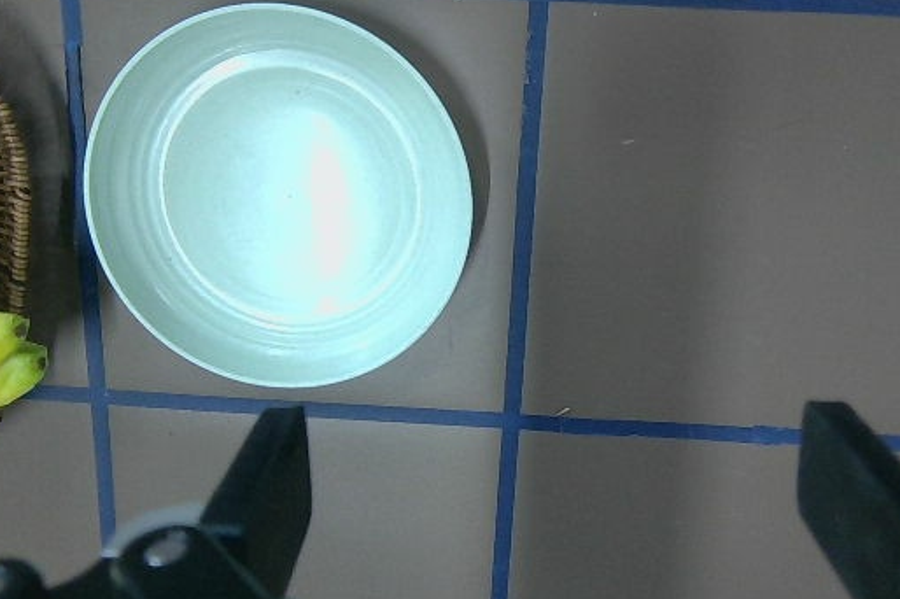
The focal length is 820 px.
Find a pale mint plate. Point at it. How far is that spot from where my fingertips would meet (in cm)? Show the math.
Where the fingertips would meet: pixel (553, 422), depth ≈ 15.9 cm
Pale mint plate: pixel (279, 191), depth ≈ 42.7 cm
Forward = object depth − fingertip depth = 42.7 − 15.9 = 26.8 cm
Right of the fingertips ≈ -12.4 cm
Down from the fingertips ≈ -5.5 cm
Distance = √(forward² + right² + down²) = √(26.8² + (-12.4)² + (-5.5)²) = 30.0 cm
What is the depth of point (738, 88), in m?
0.412
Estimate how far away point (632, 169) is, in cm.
42.5
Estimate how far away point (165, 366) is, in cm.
46.2
